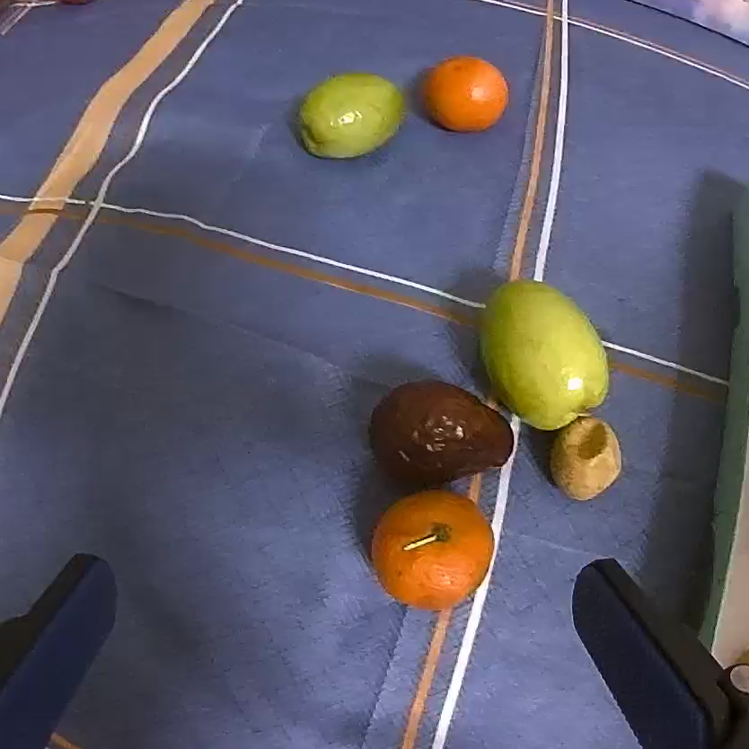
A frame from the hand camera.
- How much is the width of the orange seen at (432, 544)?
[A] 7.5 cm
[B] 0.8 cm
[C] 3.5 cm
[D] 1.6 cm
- C
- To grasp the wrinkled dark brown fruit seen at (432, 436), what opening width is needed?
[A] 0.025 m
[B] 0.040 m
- B
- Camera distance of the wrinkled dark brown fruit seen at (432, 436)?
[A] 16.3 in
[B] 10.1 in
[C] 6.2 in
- C
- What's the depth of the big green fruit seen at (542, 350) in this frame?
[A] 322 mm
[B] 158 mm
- B
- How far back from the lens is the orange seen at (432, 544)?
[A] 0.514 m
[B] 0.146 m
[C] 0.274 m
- B
